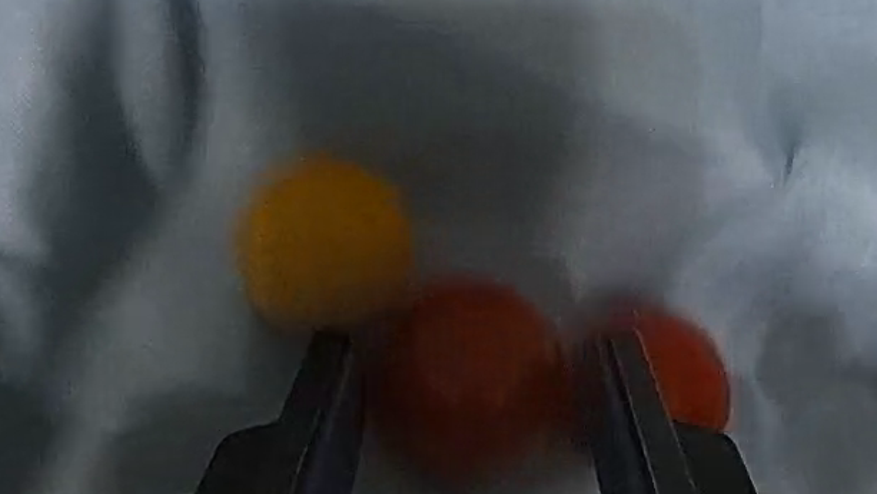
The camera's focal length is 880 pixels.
The true width of the yellow lemon located at (324, 244) is 1.0 inches.
From the image, the width of the red tomato located at (467, 391) is estimated at 1.1 inches.
The depth of the red tomato located at (467, 391) is 4.6 inches.
